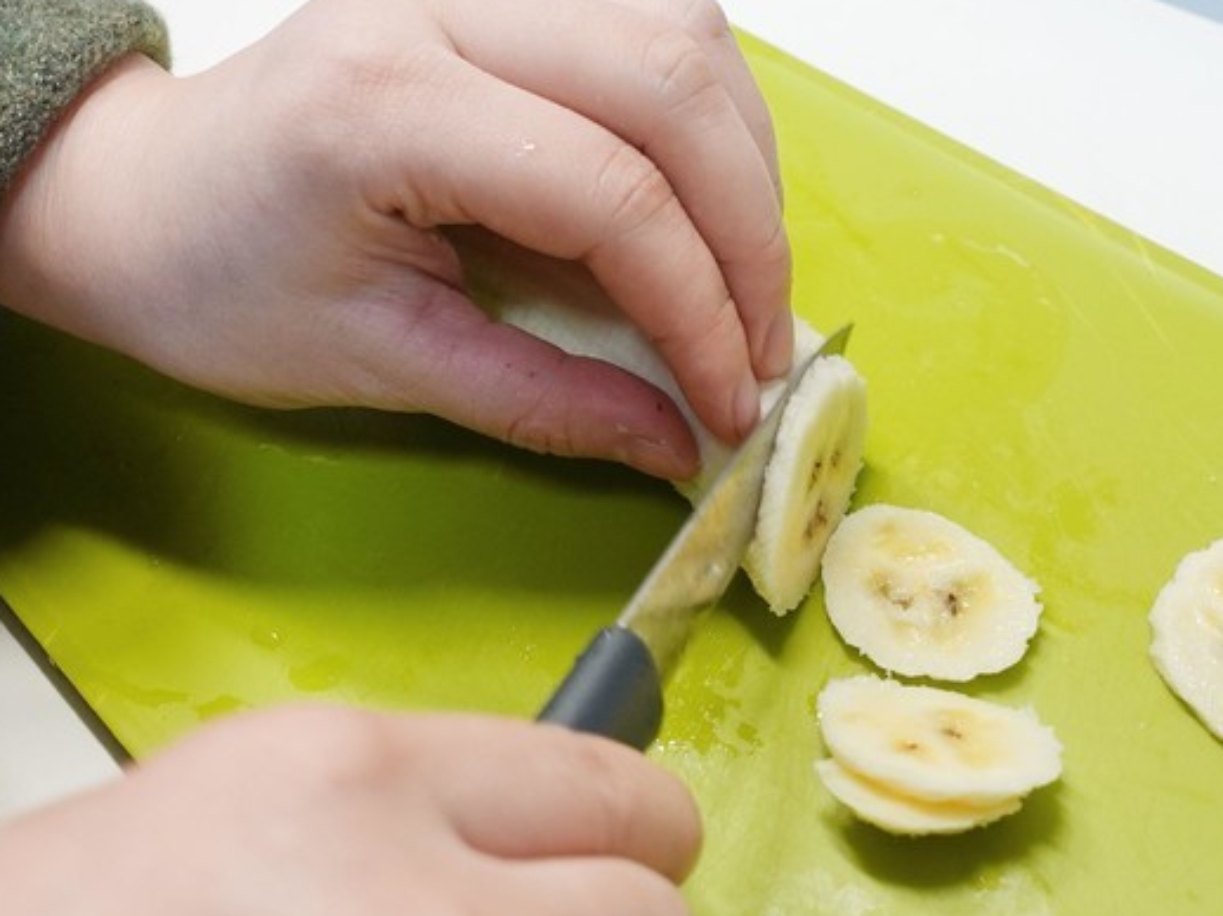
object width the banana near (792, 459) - 3.3 cm
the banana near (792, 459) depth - 32.3 cm
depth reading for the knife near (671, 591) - 30.7 cm
